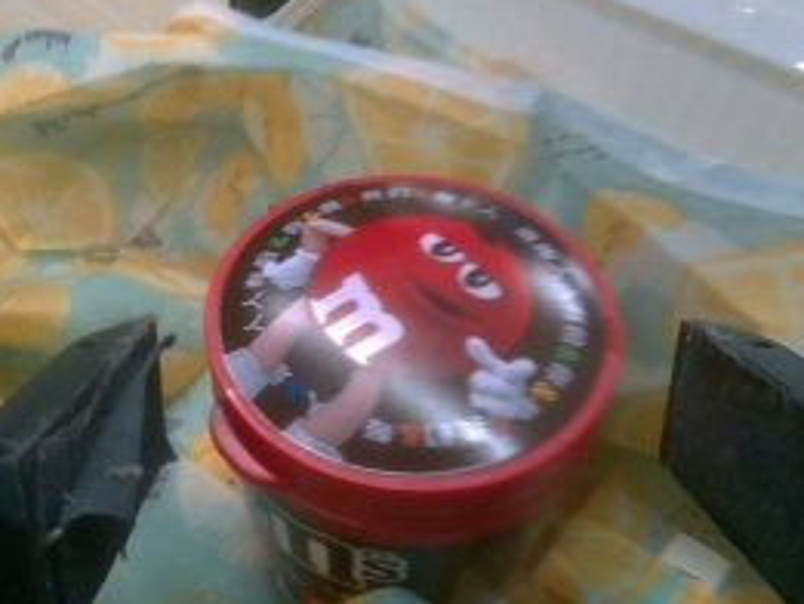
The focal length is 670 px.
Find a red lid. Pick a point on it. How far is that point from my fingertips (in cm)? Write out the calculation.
Where the fingertips would meet: pixel (405, 350), depth ≈ 11.2 cm
Red lid: pixel (414, 334), depth ≈ 9.9 cm
Ahead = object depth - fingertip depth = 9.9 - 11.2 = -1.3 cm
Right of the fingertips ≈ 0.0 cm
Down from the fingertips ≈ -0.3 cm
Straight-line distance = √(ahead² + right² + down²) = √((-1.3)² + 0.0² + (-0.3)²) = 1.3 cm
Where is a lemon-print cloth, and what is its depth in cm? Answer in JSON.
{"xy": [7, 201], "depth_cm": 19.9}
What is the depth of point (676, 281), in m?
0.115
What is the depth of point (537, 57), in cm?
19.3
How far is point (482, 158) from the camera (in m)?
0.148
